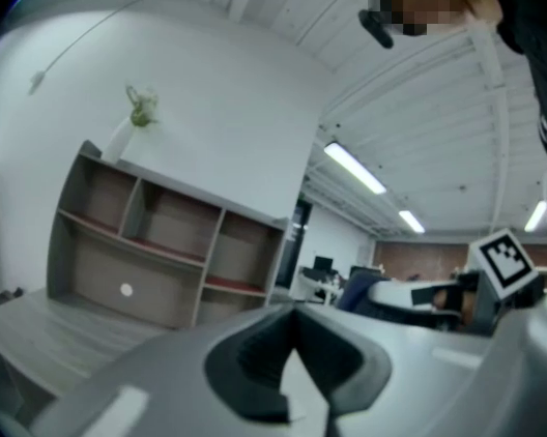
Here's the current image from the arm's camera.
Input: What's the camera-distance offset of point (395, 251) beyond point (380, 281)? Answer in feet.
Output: roughly 12.5 ft
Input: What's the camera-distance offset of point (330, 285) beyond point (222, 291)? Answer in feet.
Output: roughly 6.9 ft
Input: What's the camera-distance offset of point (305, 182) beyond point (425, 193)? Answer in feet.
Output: roughly 4.5 ft
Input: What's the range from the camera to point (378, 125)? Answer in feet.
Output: roughly 4.7 ft
